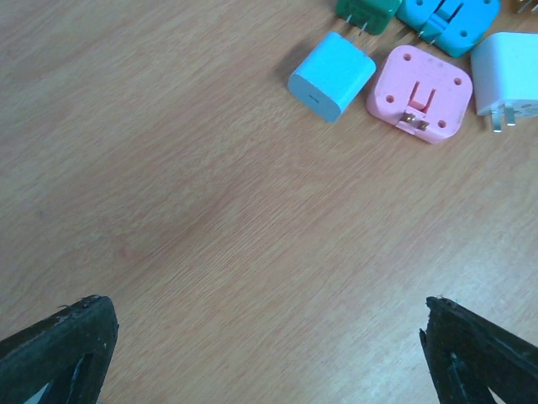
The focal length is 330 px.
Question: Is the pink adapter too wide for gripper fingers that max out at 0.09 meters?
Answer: No.

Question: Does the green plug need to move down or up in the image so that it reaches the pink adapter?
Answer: Down.

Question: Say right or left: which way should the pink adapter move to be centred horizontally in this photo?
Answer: Left.

